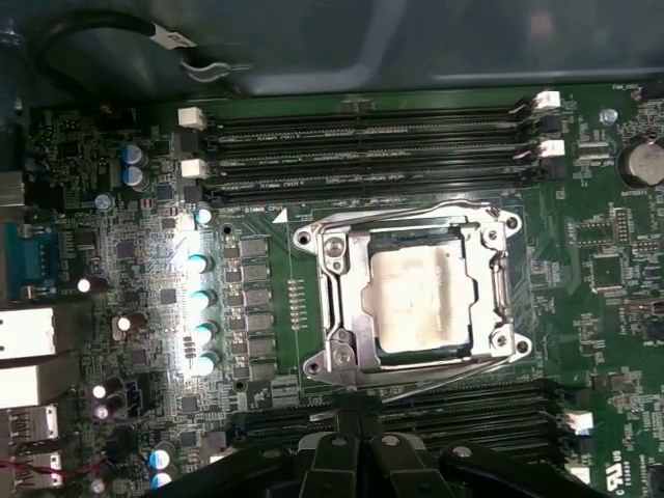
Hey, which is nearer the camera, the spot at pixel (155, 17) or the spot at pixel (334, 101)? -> The spot at pixel (155, 17) is closer to the camera.
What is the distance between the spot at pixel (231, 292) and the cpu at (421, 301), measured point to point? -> Approximately 82 millimetres.
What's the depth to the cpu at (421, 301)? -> 175 millimetres, roughly.
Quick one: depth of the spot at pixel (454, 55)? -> The depth is 161 millimetres.
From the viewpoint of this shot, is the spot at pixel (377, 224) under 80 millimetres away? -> no
